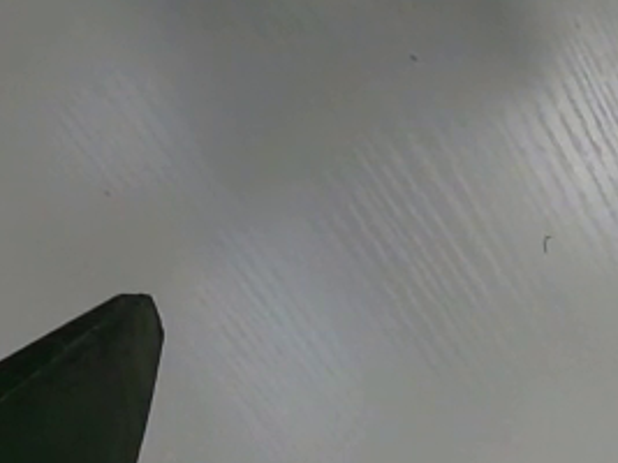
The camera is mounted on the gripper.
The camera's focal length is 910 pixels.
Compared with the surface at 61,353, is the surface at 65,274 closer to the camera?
no
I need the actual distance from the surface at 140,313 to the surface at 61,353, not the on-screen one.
Best guess: 0.028 m.
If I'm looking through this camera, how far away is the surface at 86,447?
Close to 0.123 m.
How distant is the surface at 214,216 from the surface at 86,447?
Best guess: 0.182 m.
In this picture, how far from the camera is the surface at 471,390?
0.314 m or so.
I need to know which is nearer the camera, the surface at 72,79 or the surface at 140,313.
The closer one is the surface at 140,313.
